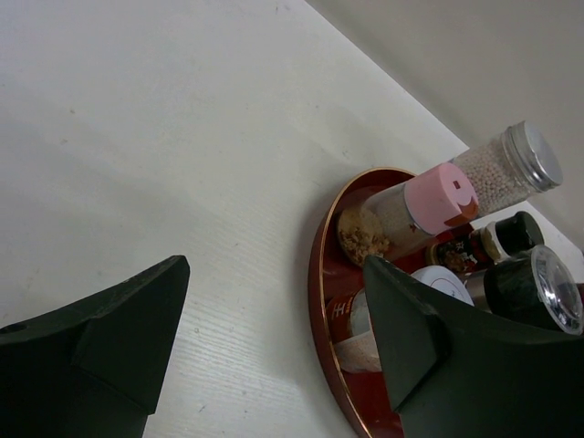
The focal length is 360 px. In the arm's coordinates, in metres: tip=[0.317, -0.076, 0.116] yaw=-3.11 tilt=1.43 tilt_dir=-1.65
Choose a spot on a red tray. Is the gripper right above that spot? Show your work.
Red tray: pixel (376, 417)
Going straight down, the gripper lands at: (180, 316)
Offset right in the image ≈ 0.166 m
Offset up in the image ≈ -0.055 m
Image right, in the arm's axes = (cos(yaw), sin(yaw)) = (cos(-3.11), sin(-3.11)) = (-1.000, -0.032)
Image up, in the arm's axes = (-sin(yaw), cos(yaw)) = (0.032, -1.000)
Move = offset right × image right + offset up × image up = 0.166 × (-1.000, -0.032) + (-0.055) × (0.032, -1.000) = (-0.168, 0.050) m
Goal = tip + move = (0.317, -0.076) + (-0.168, 0.050) = (0.149, -0.026) m
Length of the move = √((-0.168)² + 0.050²) = 0.175 m
Lined up (within 0.02 m)? 0.175 ≥ 0.02, so no
